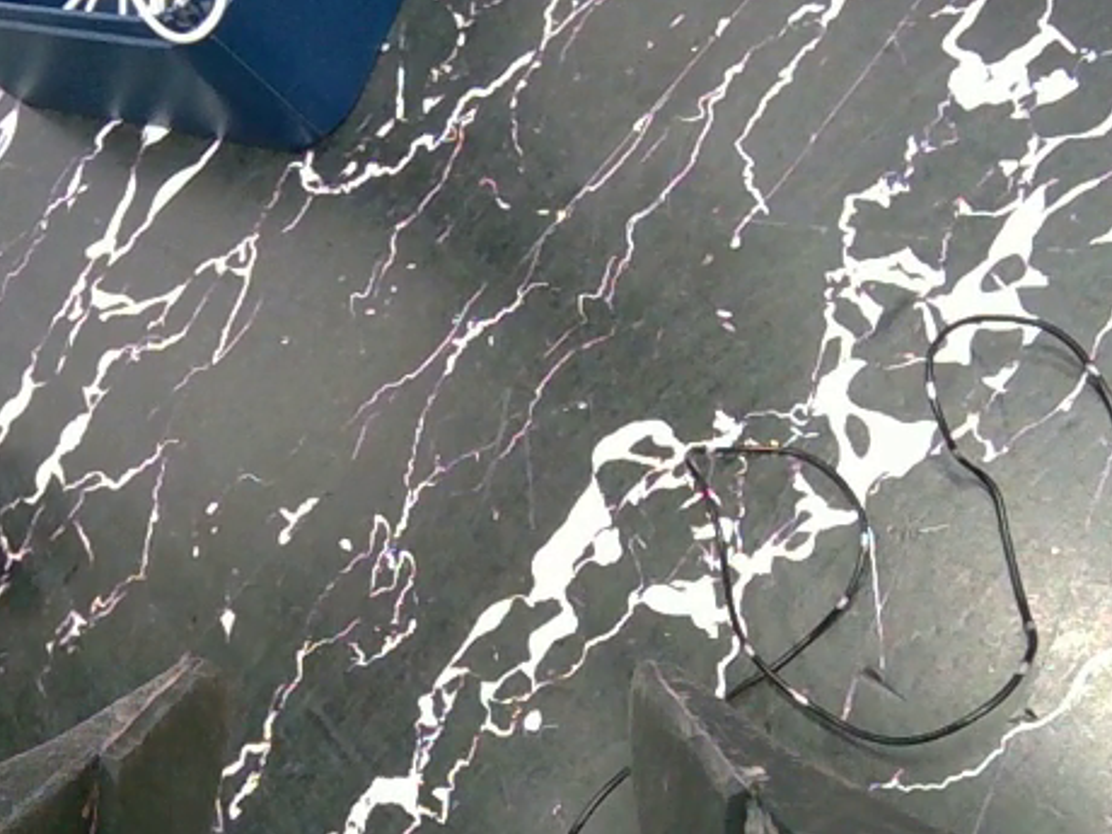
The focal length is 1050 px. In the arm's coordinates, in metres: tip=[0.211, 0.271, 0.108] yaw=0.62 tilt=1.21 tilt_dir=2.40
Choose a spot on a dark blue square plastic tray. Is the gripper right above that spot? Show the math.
Dark blue square plastic tray: pixel (257, 88)
Spot straight below the gripper: (648, 745)
Offset right in the image: about -0.090 m
Offset up in the image: about 0.184 m
Image right, in the arm's axes = (cos(yaw), sin(yaw)) = (cos(0.62), sin(0.62)) = (0.814, 0.581)
Image up, in the arm's axes = (-sin(yaw), cos(yaw)) = (-0.581, 0.814)
Move = offset right * image right + offset up * image up = -0.090 * (0.814, 0.581) + 0.184 * (-0.581, 0.814) = (-0.180, 0.097) m
New position = tip + move = (0.211, 0.271) + (-0.180, 0.097) = (0.031, 0.368) m
Distance to move = sqrt((-0.180)^2 + 0.097^2) = 0.204 m
Lined up (within 0.02 m)? 0.204 >= 0.02, so no
